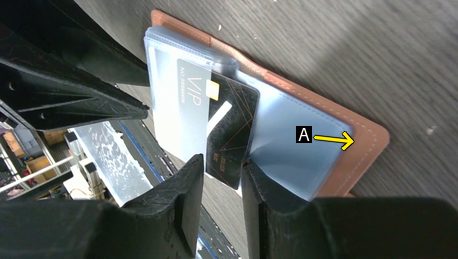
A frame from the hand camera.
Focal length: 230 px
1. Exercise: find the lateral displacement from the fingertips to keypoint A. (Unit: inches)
2.2 right
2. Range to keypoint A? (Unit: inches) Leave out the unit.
3.9
